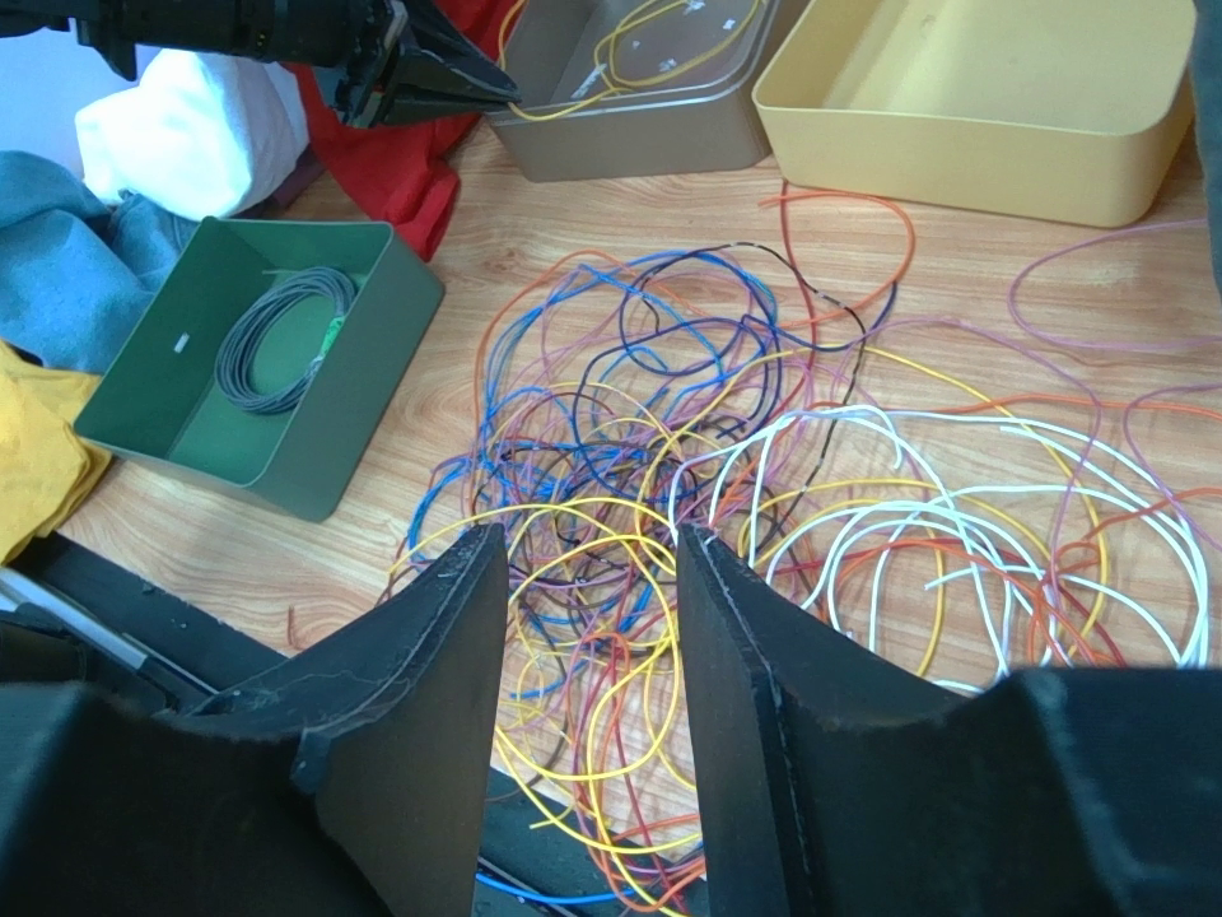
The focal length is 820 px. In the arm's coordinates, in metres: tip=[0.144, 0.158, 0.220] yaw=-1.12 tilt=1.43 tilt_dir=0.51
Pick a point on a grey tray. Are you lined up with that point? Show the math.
Grey tray: at (671, 129)
Spot straight below the gripper: (823, 757)
Offset right in the image ≈ -0.028 m
Offset up in the image ≈ 0.333 m
Image right, in the arm's axes = (cos(yaw), sin(yaw)) = (cos(-1.12), sin(-1.12)) = (0.436, -0.900)
Image up, in the arm's axes = (-sin(yaw), cos(yaw)) = (0.900, 0.436)
Move = offset right × image right + offset up × image up = -0.028 × (0.436, -0.900) + 0.333 × (0.900, 0.436) = (0.287, 0.170) m
New position = tip + move = (0.144, 0.158) + (0.287, 0.170) = (0.431, 0.328) m
Distance to move = √(0.287² + 0.170²) = 0.334 m
Lined up (within 0.02 m)? 0.334 ≥ 0.02, so no
